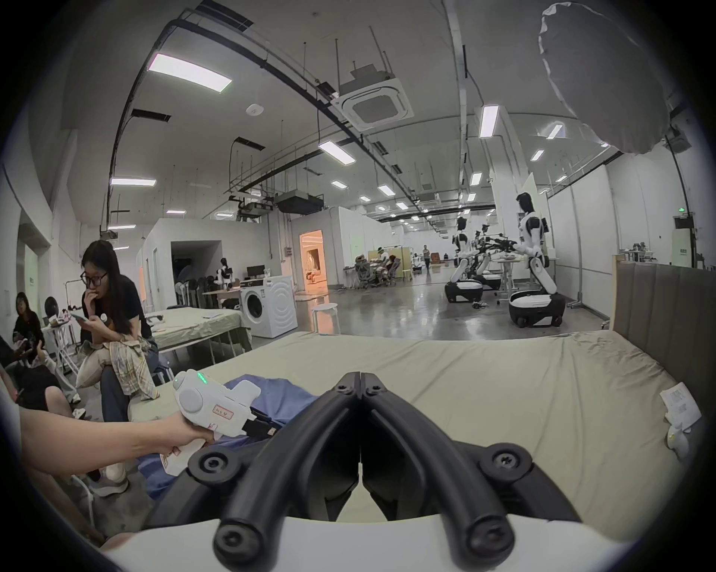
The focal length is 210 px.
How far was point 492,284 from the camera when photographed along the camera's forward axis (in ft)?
13.955

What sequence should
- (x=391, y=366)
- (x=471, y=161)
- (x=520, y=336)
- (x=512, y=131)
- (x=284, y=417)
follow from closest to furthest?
(x=284, y=417), (x=391, y=366), (x=520, y=336), (x=512, y=131), (x=471, y=161)

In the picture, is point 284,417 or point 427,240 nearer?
point 284,417

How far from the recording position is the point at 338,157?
14.315 ft

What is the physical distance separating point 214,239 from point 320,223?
405.9cm

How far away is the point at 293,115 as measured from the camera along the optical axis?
450.7 cm

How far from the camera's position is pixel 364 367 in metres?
0.814

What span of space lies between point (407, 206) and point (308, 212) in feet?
13.323

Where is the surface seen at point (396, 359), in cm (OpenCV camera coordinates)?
(16.7, 31.2, 85.4)

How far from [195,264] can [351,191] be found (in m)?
7.484

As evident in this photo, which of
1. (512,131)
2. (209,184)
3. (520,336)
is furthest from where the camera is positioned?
(209,184)

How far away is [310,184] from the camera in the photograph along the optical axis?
8640 mm

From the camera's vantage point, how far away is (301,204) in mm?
7107

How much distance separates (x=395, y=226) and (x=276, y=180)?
5432 millimetres

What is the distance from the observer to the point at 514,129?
395.9 centimetres

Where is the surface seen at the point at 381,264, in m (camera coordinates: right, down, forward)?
(0.853, -0.749, 7.424)

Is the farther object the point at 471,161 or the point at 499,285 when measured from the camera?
the point at 471,161

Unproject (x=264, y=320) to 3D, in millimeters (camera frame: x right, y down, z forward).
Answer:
(-1281, 475, 2739)

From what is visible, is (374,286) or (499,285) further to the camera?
(374,286)

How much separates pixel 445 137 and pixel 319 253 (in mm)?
6594

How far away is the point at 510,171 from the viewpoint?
14.506 ft

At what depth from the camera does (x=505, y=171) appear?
4.525m

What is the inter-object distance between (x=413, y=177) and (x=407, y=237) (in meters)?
2.911
